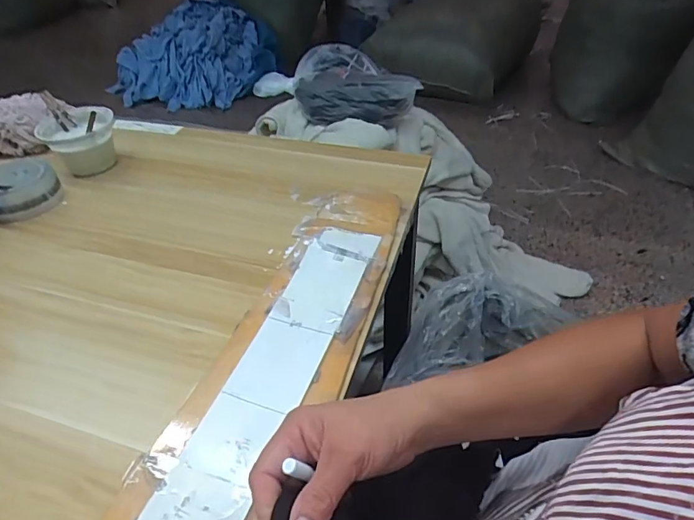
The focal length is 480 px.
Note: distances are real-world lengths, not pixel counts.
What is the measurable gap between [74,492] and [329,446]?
0.241 m

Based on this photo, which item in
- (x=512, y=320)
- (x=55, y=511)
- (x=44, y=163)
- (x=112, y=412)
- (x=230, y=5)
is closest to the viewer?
(x=55, y=511)

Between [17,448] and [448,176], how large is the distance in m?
1.074

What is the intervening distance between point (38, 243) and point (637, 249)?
65.17 inches

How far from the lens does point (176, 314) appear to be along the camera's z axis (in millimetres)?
535

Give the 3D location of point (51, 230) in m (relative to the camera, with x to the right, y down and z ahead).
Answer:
(-0.397, -0.039, 0.647)

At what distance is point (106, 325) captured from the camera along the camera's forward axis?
52.1 centimetres

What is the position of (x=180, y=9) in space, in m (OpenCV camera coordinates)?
(-0.786, -1.181, 2.258)

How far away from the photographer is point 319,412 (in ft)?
1.072

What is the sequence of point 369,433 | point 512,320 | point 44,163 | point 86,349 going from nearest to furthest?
point 369,433 < point 86,349 < point 44,163 < point 512,320

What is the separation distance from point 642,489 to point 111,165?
2.593ft

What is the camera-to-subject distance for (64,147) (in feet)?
2.321

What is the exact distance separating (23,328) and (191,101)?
6.848 feet

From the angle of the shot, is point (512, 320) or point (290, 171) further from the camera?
point (512, 320)

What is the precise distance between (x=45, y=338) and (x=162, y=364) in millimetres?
143

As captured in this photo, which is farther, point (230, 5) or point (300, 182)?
point (230, 5)

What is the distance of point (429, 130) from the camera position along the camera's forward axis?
4.112 feet

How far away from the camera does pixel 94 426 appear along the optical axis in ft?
1.431

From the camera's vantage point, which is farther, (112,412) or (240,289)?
(240,289)

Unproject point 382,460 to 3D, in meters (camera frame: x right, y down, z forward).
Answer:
(0.023, 0.128, 0.310)

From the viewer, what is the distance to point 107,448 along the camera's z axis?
0.420m

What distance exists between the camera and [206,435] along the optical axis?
415mm

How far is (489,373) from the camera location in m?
0.367
